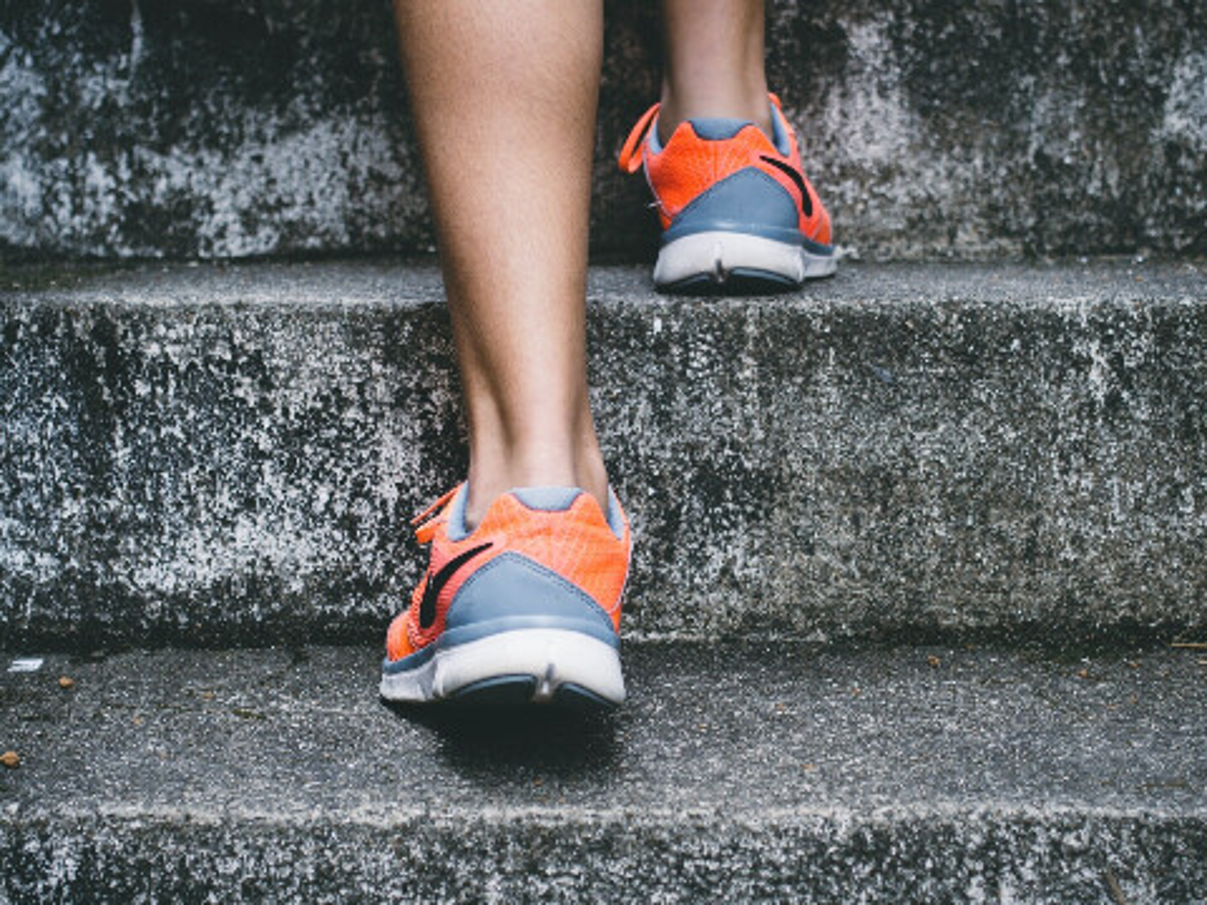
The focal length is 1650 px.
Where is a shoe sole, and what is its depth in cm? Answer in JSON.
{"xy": [516, 672], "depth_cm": 74.8}
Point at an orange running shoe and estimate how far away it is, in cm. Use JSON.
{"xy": [514, 604], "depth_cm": 76.0}
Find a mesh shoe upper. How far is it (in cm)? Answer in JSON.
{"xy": [516, 536], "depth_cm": 78.1}
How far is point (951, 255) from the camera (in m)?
1.085
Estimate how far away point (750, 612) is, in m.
0.915
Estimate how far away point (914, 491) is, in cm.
91.0
